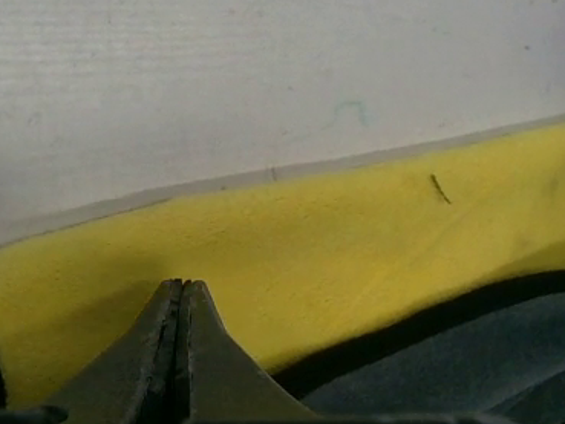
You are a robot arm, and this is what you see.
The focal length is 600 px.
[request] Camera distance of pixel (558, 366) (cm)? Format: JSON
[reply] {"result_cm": 24.8}
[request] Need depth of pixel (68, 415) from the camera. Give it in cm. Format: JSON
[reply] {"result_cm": 7.1}
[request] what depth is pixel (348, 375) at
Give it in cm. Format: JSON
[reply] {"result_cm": 19.4}
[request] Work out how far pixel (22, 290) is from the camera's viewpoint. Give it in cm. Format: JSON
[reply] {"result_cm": 13.3}
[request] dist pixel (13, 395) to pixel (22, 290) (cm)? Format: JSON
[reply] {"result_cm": 2.5}
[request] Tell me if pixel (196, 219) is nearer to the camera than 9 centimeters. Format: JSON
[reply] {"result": false}
